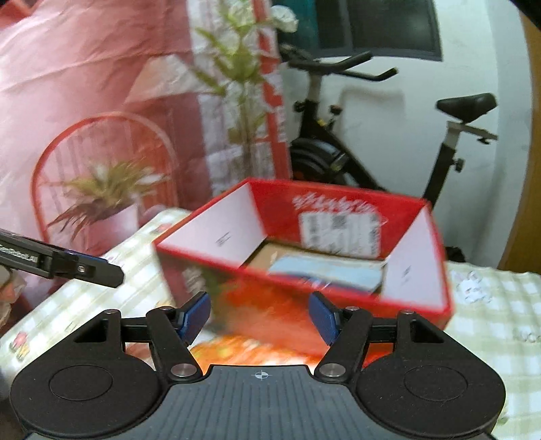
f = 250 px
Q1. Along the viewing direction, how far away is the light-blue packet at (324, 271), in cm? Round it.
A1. 38 cm

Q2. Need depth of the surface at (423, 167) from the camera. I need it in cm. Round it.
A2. 96 cm

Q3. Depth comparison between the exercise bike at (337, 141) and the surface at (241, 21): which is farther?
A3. the exercise bike at (337, 141)

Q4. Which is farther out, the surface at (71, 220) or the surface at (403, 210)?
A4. the surface at (71, 220)

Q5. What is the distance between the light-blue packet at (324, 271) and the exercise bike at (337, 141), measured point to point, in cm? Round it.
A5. 75 cm

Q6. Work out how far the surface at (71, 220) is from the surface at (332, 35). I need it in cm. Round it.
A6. 150 cm

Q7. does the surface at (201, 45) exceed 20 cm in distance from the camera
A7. yes

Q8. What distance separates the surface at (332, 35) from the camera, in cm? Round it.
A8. 104 cm

